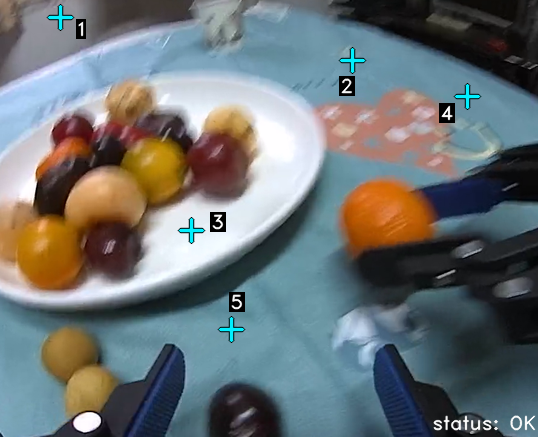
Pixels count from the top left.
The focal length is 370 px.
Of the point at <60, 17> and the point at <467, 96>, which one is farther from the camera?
The point at <60, 17>.
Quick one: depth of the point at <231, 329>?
Approx. 163 millimeters.
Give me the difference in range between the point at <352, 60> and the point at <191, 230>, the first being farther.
Approx. 214 millimeters.
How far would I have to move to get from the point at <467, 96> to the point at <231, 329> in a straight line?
Approx. 356 millimeters.
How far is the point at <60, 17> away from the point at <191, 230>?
Approx. 1027 millimeters.
